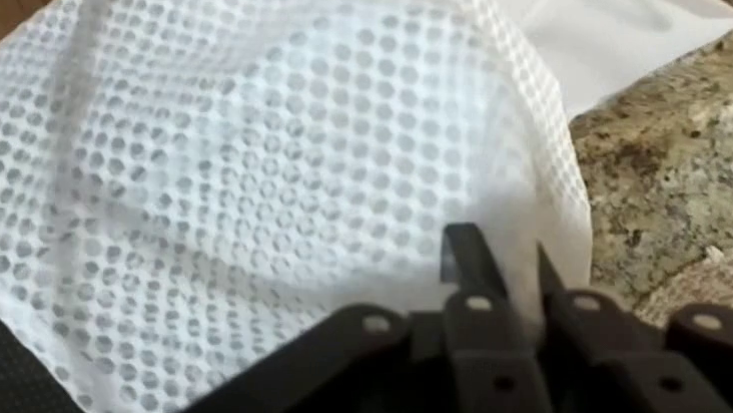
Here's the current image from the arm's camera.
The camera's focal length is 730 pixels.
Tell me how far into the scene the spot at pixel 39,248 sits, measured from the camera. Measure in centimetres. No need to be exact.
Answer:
about 19 centimetres
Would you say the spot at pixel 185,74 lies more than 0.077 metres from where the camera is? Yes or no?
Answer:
yes
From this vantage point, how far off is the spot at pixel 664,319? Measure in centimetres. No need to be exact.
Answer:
about 61 centimetres
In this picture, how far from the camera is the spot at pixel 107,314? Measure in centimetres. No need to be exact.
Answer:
about 18 centimetres
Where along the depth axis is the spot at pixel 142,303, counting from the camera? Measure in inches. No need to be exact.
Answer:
about 7 inches
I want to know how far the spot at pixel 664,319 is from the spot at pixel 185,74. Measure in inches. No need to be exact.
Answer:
about 21 inches
